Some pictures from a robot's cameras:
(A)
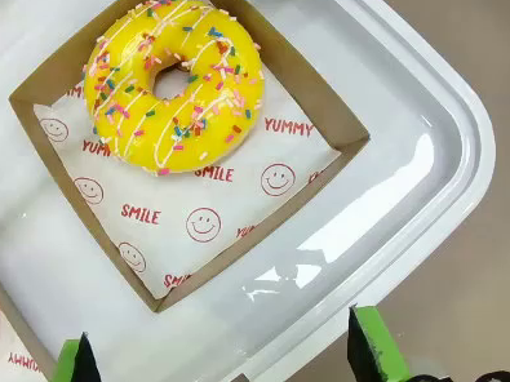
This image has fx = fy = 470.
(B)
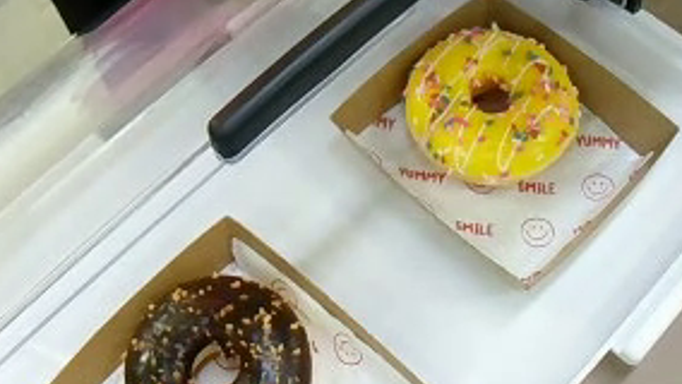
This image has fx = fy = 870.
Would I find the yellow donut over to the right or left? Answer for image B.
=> right
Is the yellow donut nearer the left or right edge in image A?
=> left
